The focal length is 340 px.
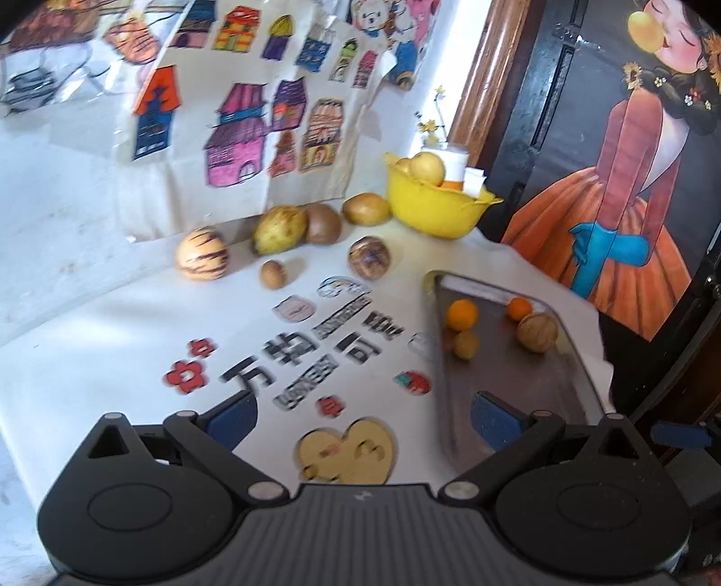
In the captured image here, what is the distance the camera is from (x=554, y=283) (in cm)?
57.8

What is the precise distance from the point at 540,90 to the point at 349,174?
0.595 metres

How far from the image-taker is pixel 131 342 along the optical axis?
21.4 cm

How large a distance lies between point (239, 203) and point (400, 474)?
1.014 feet

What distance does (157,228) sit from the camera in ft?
0.814

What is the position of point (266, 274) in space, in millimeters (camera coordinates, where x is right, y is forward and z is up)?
(-93, 313, 36)

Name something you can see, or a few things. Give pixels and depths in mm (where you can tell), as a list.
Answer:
- white table (112, 342): 205 mm
- yellow bowl (435, 209): 506 mm
- white wall (58, 189)

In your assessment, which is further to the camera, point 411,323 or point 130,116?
point 411,323

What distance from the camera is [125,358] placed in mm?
201

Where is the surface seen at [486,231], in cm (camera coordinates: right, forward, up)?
(34.7, 87.2, 22.5)

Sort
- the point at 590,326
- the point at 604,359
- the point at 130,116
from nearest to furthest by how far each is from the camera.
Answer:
1. the point at 130,116
2. the point at 604,359
3. the point at 590,326

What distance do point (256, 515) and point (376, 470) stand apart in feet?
0.546

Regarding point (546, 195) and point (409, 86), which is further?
point (546, 195)

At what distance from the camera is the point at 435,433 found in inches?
9.23

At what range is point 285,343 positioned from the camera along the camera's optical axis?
270mm

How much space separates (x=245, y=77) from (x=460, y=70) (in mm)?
492

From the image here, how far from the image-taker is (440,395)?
25.4 centimetres

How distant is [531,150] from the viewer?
71.1 centimetres
